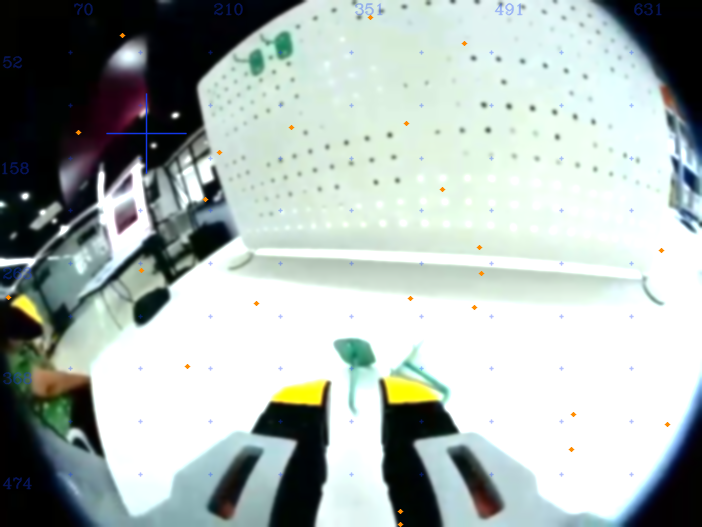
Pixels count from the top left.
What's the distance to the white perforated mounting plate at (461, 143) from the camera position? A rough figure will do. around 184mm
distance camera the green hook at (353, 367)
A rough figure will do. around 157mm
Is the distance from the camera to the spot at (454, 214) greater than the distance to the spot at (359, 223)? no
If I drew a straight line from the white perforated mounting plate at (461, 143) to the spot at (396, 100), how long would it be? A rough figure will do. around 78mm
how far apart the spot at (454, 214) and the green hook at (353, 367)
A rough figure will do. around 185mm
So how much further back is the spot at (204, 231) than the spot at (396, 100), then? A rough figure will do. around 1936mm
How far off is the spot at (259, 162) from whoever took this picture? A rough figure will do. around 297mm
